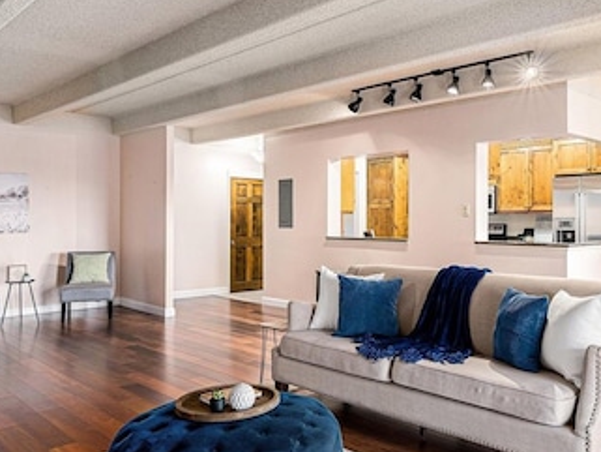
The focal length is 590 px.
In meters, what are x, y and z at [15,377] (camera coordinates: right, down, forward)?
(-2.16, 1.17, 5.00)

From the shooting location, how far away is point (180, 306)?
8761mm

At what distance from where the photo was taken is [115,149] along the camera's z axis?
9130 millimetres

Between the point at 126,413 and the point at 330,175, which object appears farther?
the point at 330,175

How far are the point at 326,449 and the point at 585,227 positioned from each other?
5546 mm

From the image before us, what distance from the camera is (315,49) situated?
5.03 meters

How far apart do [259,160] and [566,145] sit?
526 cm

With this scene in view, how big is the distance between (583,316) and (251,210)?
317 inches

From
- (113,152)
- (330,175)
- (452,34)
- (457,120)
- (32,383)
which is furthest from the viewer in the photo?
(113,152)

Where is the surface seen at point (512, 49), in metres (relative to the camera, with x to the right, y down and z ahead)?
(1.76, -1.46, 4.69)

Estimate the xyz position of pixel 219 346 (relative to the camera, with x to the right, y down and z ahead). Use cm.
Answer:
(-75, 117, 598)

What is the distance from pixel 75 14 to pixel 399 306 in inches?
122

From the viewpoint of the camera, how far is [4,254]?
27.0 ft

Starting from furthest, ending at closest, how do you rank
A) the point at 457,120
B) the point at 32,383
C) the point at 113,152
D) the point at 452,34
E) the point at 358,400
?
the point at 113,152 → the point at 457,120 → the point at 32,383 → the point at 452,34 → the point at 358,400

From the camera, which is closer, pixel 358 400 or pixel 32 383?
pixel 358 400

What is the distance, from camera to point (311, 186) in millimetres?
7874

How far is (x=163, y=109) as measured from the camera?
7835mm

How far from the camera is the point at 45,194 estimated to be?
8.55m

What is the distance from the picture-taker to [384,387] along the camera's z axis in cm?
325

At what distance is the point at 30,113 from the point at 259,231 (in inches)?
159

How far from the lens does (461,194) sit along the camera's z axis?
19.7ft

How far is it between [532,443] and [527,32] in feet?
7.97

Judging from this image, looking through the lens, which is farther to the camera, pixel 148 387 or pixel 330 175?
pixel 330 175
